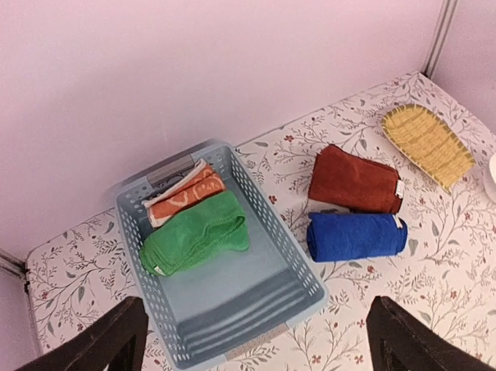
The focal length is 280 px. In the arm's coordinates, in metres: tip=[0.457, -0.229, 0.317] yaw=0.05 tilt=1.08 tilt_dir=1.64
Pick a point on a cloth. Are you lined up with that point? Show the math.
Cloth: at (336, 237)
Spot straight below the gripper: (265, 341)
Offset right in the picture ≈ 0.102 m
Offset up in the picture ≈ 0.138 m
Picture right, in the arm's axes = (cos(yaw), sin(yaw)) = (cos(0.05), sin(0.05)) = (0.999, 0.050)
Picture up, in the arm's axes = (-sin(yaw), cos(yaw)) = (-0.050, 0.999)
Move = offset right * picture right + offset up * picture up = 0.102 * (0.999, 0.050) + 0.138 * (-0.050, 0.999) = (0.095, 0.143) m
New position = tip + move = (0.457, -0.229) + (0.095, 0.143) = (0.552, -0.086) m
Distance to move = sqrt(0.095^2 + 0.143^2) = 0.172 m
Lined up (within 0.02 m)? 0.172 >= 0.02, so no
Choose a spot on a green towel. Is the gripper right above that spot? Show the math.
Green towel: at (211, 227)
Spot straight below the gripper: (265, 341)
Offset right in the picture ≈ -0.073 m
Offset up in the picture ≈ 0.154 m
Picture right, in the arm's axes = (cos(yaw), sin(yaw)) = (cos(0.05), sin(0.05)) = (0.999, 0.050)
Picture up, in the arm's axes = (-sin(yaw), cos(yaw)) = (-0.050, 0.999)
Move = offset right * picture right + offset up * picture up = -0.073 * (0.999, 0.050) + 0.154 * (-0.050, 0.999) = (-0.081, 0.150) m
New position = tip + move = (0.457, -0.229) + (-0.081, 0.150) = (0.376, -0.079) m
Distance to move = sqrt((-0.081)^2 + 0.150^2) = 0.170 m
Lined up (within 0.02 m)? 0.170 >= 0.02, so no
